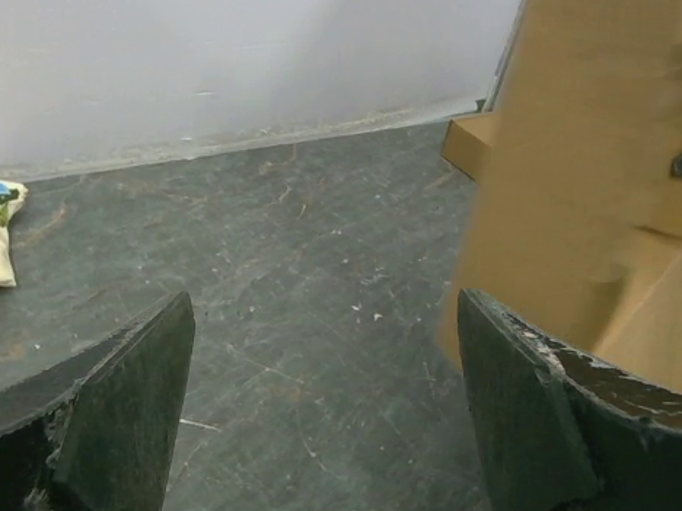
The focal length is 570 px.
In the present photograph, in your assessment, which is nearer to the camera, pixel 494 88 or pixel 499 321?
pixel 499 321

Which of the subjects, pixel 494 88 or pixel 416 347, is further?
pixel 494 88

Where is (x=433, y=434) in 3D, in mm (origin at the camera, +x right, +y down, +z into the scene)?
(82, 159, 516)

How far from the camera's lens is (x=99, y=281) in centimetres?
58.1

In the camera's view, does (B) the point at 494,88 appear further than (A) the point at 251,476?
Yes

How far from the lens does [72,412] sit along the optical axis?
8.0 cm

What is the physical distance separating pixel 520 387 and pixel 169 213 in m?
0.63

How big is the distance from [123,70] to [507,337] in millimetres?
673

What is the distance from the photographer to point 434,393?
55.0 cm

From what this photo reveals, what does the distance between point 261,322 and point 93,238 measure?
0.719 feet

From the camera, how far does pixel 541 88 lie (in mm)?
249

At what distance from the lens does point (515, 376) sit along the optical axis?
4.03 inches

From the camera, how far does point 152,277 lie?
0.60 meters

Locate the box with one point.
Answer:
[624, 128]

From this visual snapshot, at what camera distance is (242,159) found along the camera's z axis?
0.80 meters

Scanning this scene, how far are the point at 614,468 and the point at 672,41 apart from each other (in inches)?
7.46

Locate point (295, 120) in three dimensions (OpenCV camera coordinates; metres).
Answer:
(-0.070, -0.205, 0.852)

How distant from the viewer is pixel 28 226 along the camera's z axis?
2.041 ft
